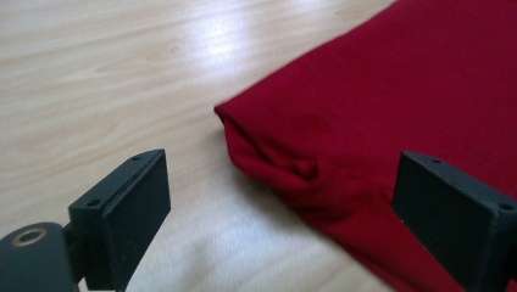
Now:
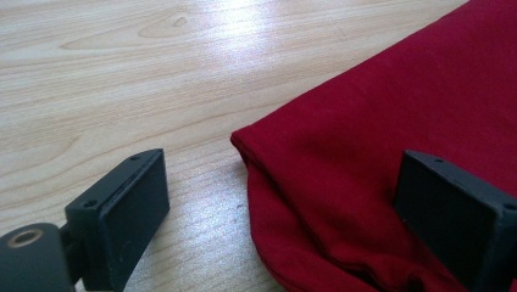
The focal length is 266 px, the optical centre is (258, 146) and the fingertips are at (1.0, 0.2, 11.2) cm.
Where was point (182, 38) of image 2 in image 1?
[177, 59]
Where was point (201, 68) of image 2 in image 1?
[193, 77]
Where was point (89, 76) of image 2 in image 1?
[117, 87]
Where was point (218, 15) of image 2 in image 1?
[202, 42]
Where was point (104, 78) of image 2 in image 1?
[127, 88]
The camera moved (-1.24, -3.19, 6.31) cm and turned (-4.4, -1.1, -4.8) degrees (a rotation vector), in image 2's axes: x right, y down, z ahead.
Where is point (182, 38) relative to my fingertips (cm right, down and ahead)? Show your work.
Same point in image 1: (177, 59)
Lens distortion: small
Without the rotation = (177, 59) rotated by (4.4, 1.1, 4.8) degrees = (189, 30)
Parallax in y = 30 - 38 = -8 px, too small to triangulate
Depth ≈ 14.3 cm
Right of the camera = (x - centre x) · depth / focal length = (182 - 258) · 14.3 / 266 = -4.1 cm
Down from the camera = (y - centre y) · depth / focal length = (38 - 146) · 14.3 / 266 = -5.8 cm
From the fingertips = (right, down, depth) - fingertips = (-4.1, -5.8, 14.3) - (1.0, 0.2, 11.2) = (-5.1, -6.0, 3.1) cm
Between the fingers? no
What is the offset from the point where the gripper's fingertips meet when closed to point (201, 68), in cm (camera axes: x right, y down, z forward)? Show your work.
Same point in image 1: (193, 77)
Lens distortion: small
Without the rotation = (193, 77) rotated by (4.4, 1.1, 4.8) degrees = (204, 50)
Parallax in y = 50 - 68 = -18 px
Pixels from centre = 50 - 146 = -96 px
Depth = (focal length · move down - pixels from centre · move ahead) / parallax = (266 · (-3.19) - (-96) · 6.31) / (-18) = (-848.54 - (-605.76)) / (-18) = -242.78 / (-18) = 13.5 cm
Right of the camera = (x - centre x) · depth / focal length = (201 - 258) · 13.5 / 266 = -2.9 cm
Down from the camera = (y - centre y) · depth / focal length = (68 - 146) · 13.5 / 266 = -4.0 cm
From the fingertips = (right, down, depth) - fingertips = (-2.9, -4.0, 13.5) - (1.0, 0.2, 11.2) = (-3.9, -4.2, 2.3) cm
Between the fingers? no
